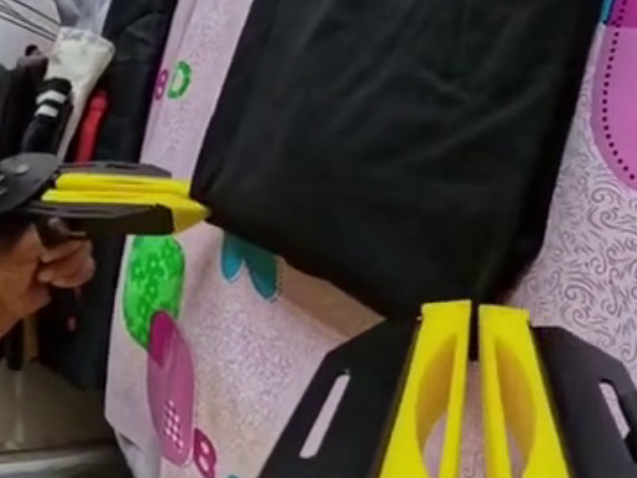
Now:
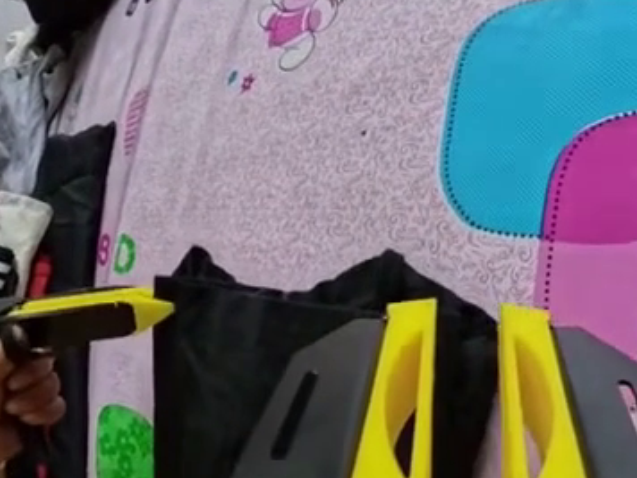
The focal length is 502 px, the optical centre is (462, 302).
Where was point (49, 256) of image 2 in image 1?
[106, 91]
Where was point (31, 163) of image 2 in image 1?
[100, 15]
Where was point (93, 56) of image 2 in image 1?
out of view
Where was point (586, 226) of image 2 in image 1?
out of view
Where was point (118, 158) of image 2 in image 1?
out of view
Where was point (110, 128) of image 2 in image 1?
out of view
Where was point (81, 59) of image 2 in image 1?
out of view
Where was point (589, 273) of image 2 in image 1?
out of view
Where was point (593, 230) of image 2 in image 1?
out of view
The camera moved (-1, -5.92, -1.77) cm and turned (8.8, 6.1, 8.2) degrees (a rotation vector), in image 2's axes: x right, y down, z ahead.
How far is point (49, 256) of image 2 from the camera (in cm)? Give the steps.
In image 1: (106, 91)
Lens distortion: too large to triangulate
Depth by eye: about 50.2 cm
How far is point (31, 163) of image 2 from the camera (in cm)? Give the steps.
In image 1: (100, 15)
Lens distortion: too large to triangulate
Depth by eye: about 73.6 cm
